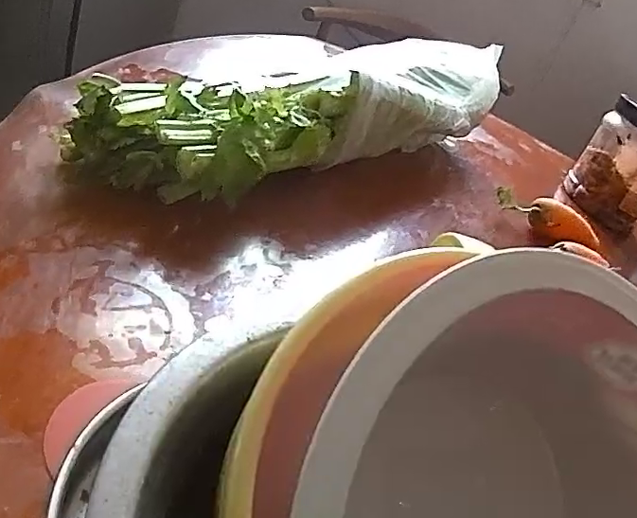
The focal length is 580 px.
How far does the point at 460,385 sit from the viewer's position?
12.9 centimetres

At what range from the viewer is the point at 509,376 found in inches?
5.11

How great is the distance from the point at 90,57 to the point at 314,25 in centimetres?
59.8

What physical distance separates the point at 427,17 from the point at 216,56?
36.65 inches

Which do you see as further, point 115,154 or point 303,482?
point 115,154

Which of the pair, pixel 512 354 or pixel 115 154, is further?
pixel 115 154

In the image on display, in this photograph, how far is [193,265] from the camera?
28.9cm

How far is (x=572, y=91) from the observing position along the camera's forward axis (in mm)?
1361

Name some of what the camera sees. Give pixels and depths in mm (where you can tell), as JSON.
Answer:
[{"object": "metal plate", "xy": [71, 488]}, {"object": "white bowl", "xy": [521, 431], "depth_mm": 133}, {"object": "yellow bowl", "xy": [256, 431], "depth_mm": 88}]

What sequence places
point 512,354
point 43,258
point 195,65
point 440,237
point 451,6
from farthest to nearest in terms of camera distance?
point 451,6 → point 195,65 → point 440,237 → point 43,258 → point 512,354

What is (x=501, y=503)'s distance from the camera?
128 mm

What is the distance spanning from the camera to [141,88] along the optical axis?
0.33 metres

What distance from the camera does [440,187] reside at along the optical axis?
1.587 feet

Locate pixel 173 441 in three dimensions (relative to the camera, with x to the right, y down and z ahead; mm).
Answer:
(-26, 32, 98)

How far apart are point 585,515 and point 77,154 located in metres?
0.32

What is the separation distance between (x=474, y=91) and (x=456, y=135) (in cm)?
6.1

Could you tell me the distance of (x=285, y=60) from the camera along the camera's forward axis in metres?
0.62

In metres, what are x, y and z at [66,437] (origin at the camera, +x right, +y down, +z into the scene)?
(-0.092, 0.062, 0.189)
